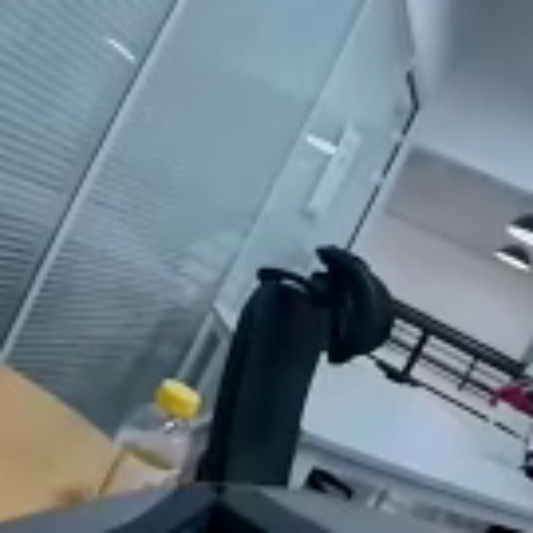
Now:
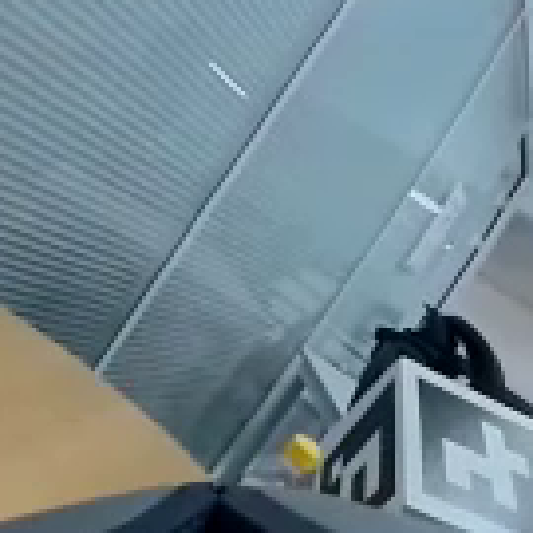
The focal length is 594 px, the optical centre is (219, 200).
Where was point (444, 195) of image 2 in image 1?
[337, 136]
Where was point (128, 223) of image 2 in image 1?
[19, 203]
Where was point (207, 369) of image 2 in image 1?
[122, 338]
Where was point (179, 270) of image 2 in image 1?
[74, 242]
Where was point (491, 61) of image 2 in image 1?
[370, 1]
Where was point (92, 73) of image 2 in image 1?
out of view
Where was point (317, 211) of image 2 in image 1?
[212, 166]
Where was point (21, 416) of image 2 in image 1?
out of view
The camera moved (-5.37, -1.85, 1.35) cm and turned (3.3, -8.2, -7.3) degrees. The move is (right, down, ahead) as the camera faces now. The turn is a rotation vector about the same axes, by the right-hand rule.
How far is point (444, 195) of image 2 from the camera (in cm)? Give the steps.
Match in image 1: (337, 136)
Lens distortion: too large to triangulate
Estimated depth ≈ 260.2 cm
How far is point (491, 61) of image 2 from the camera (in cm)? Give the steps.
Match in image 1: (370, 1)
Lens distortion: too large to triangulate
Estimated depth ≈ 226.8 cm
